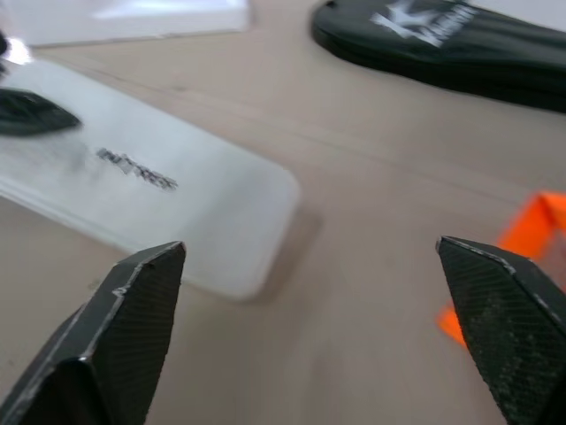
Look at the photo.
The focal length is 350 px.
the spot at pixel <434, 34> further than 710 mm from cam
no
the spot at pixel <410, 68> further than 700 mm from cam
no
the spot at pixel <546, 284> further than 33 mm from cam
yes
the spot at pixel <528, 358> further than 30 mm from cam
yes
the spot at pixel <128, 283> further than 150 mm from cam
no
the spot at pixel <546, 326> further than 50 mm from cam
yes
